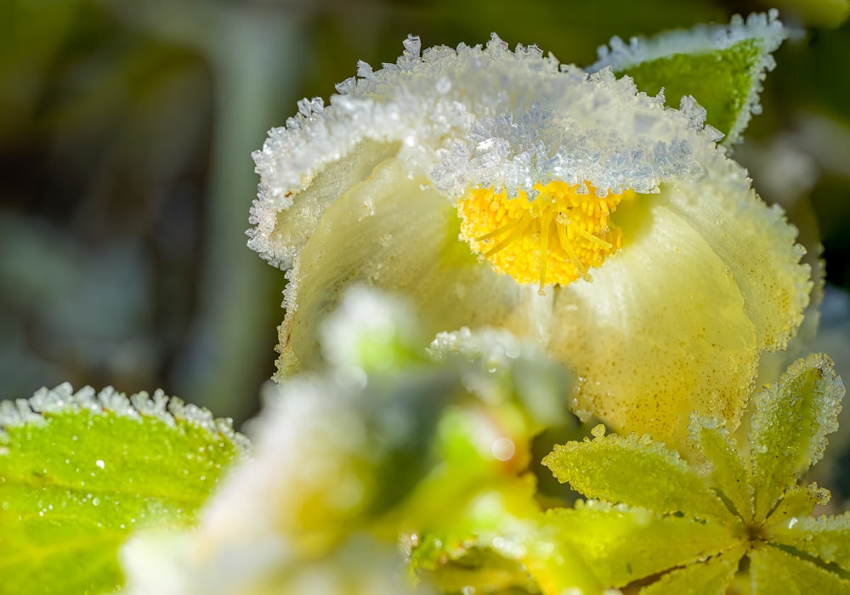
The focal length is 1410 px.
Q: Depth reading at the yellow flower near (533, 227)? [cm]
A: 13.3
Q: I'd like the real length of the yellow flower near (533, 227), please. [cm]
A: 5.1
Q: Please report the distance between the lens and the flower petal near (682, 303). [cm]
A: 13.4
